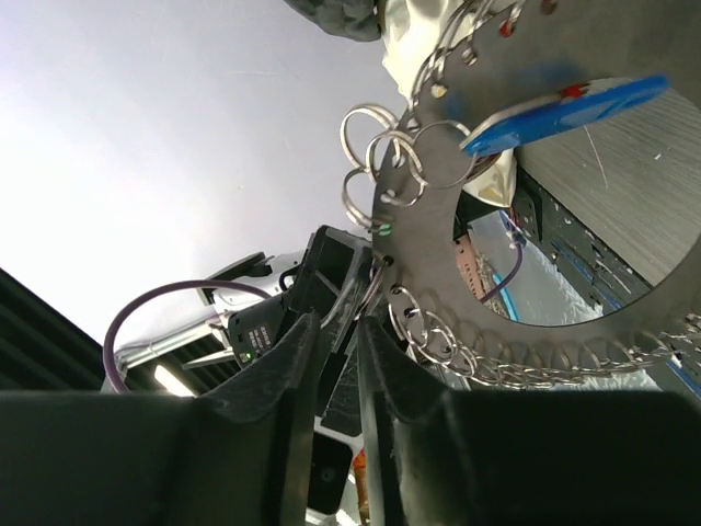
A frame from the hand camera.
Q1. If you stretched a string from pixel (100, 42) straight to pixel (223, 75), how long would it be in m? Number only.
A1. 0.184

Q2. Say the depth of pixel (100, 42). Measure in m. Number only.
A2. 0.649

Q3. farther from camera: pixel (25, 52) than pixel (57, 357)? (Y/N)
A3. N

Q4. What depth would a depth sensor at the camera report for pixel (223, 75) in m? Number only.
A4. 0.707

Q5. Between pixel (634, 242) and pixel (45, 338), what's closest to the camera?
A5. pixel (634, 242)

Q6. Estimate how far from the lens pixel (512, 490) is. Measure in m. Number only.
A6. 0.030

